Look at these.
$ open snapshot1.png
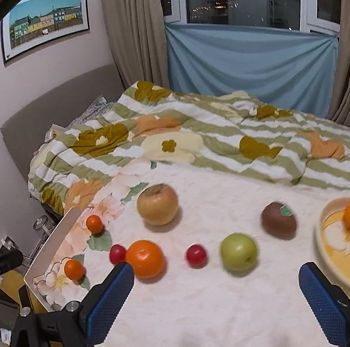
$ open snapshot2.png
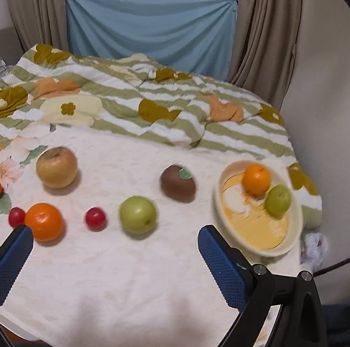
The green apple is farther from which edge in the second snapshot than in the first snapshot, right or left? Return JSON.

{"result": "right"}

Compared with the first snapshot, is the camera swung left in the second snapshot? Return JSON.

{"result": "no"}

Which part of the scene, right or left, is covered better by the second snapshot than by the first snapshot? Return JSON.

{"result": "right"}

